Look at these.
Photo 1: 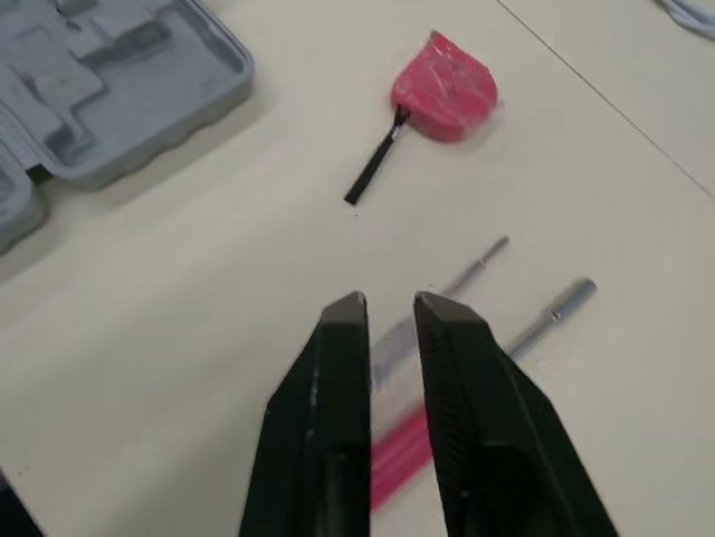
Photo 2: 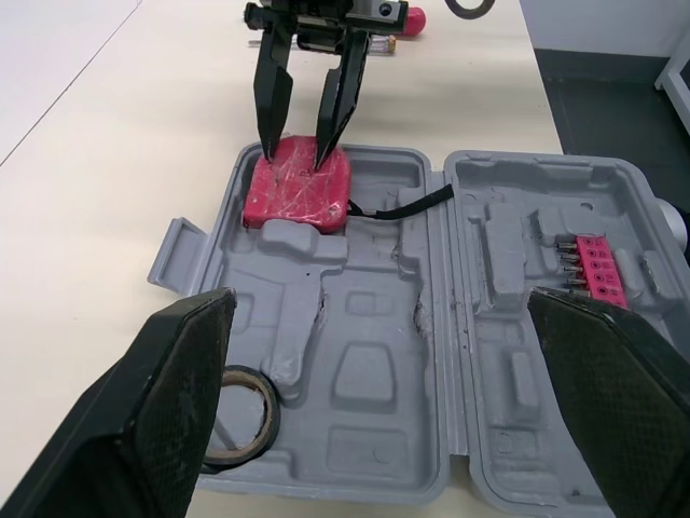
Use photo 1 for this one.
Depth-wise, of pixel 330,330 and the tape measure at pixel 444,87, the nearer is pixel 330,330.
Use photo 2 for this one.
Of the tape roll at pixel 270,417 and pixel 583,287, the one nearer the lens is the tape roll at pixel 270,417.
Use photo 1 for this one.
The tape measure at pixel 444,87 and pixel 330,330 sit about 8.8 inches from each other.
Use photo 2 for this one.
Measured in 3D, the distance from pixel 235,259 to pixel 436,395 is 5.0 inches.
